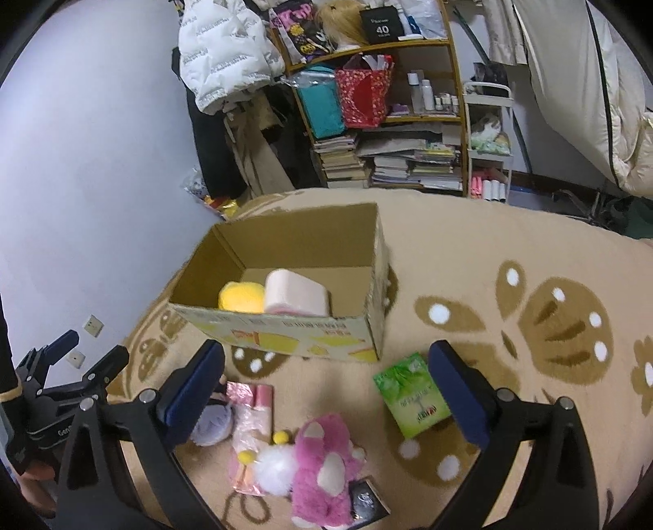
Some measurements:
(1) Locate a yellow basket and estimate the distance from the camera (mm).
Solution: not in frame
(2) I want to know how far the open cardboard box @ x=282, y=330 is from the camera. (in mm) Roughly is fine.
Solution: about 232 mm
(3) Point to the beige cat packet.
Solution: beige cat packet not found
